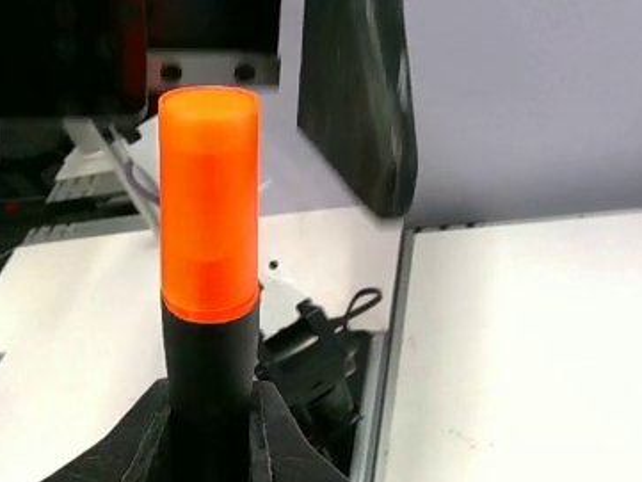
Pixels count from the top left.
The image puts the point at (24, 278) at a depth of 0.973 meters.
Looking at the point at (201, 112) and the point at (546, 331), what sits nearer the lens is the point at (201, 112).
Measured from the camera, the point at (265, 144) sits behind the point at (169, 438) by 0.711 meters.
